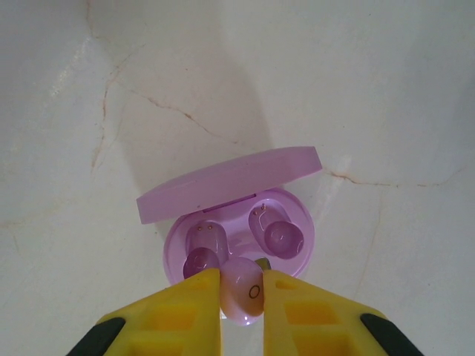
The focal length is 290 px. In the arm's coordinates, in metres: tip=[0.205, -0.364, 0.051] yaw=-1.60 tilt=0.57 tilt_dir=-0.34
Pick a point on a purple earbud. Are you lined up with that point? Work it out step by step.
Purple earbud: pixel (244, 297)
Where the gripper would land: (242, 286)
Offset right in the image ≈ -0.001 m
Offset up in the image ≈ -0.002 m
Image right, in the arm's axes = (cos(yaw), sin(yaw)) = (cos(-1.60), sin(-1.60)) = (-0.029, -1.000)
Image up, in the arm's axes = (-sin(yaw), cos(yaw)) = (1.000, -0.029)
Move = offset right · image right + offset up · image up = -0.001 · (-0.029, -1.000) + (-0.002) · (1.000, -0.029) = (-0.002, 0.001) m
Target = tip + move = (0.205, -0.364) + (-0.002, 0.001) = (0.203, -0.363) m
Distance to move = √((-0.002)² + 0.001²) = 0.002 m
Lined up (within 0.02 m)? 0.002 < 0.02, so yes
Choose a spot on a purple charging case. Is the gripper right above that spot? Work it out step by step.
Purple charging case: pixel (297, 223)
Where the gripper would land: (242, 286)
Offset right in the image ≈ 0.025 m
Offset up in the image ≈ 0.019 m
Image right, in the arm's axes = (cos(yaw), sin(yaw)) = (cos(-1.60), sin(-1.60)) = (-0.029, -1.000)
Image up, in the arm's axes = (-sin(yaw), cos(yaw)) = (1.000, -0.029)
Move = offset right · image right + offset up · image up = 0.025 · (-0.029, -1.000) + 0.019 · (1.000, -0.029) = (0.018, -0.026) m
Target = tip + move = (0.205, -0.364) + (0.018, -0.026) = (0.223, -0.390) m
Distance to move = √(0.018² + (-0.026)²) = 0.032 m
Lined up (within 0.02 m)? 0.032 ≥ 0.02, so no
